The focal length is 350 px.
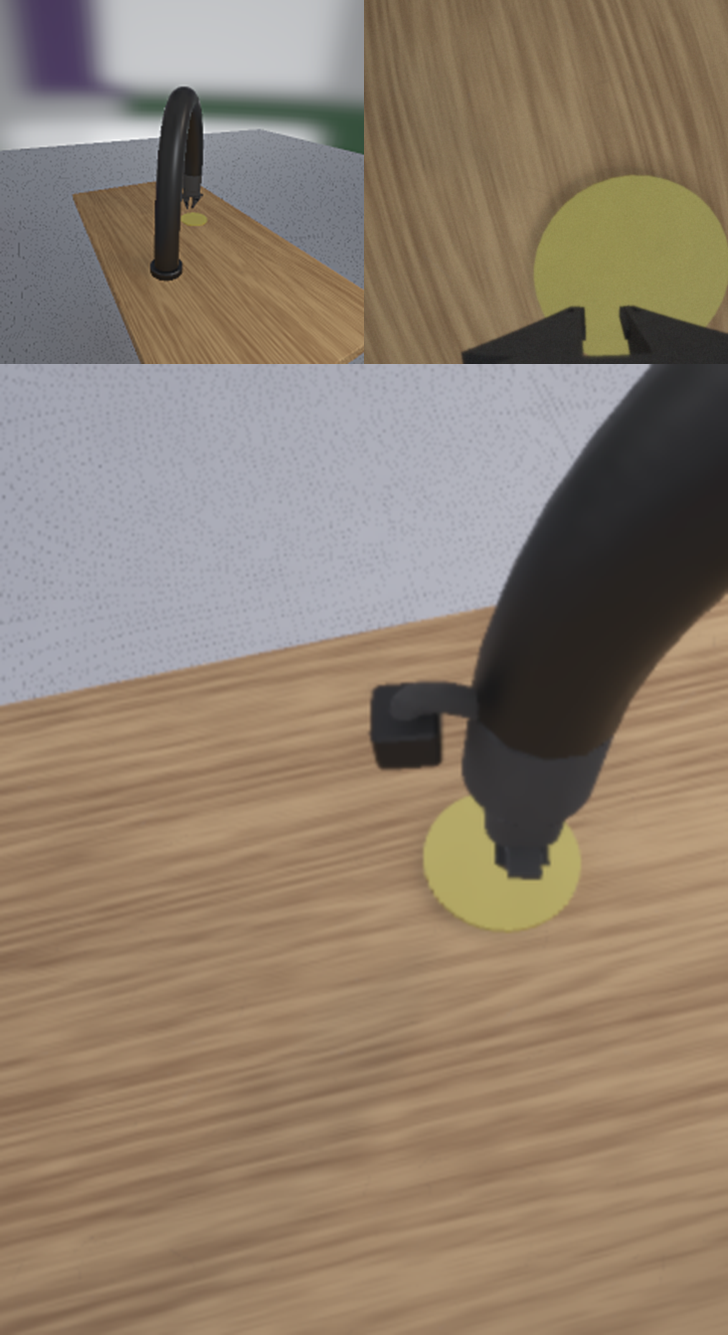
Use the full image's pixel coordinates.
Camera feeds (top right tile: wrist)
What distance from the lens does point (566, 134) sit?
0.162 meters

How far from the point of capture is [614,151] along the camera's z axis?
0.159 metres

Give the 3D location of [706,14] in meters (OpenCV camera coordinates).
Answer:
(0.079, -0.085, 0.148)

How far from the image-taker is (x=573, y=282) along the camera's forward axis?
0.533 feet

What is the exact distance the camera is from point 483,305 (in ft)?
0.569

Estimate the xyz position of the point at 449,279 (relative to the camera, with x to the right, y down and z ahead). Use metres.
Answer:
(-0.051, 0.051, 0.174)

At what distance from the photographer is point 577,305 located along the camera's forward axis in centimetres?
16.3

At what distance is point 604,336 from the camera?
6.41 inches

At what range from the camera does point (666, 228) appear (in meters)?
0.155

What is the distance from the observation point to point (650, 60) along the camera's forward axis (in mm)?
154

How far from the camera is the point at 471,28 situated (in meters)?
0.163
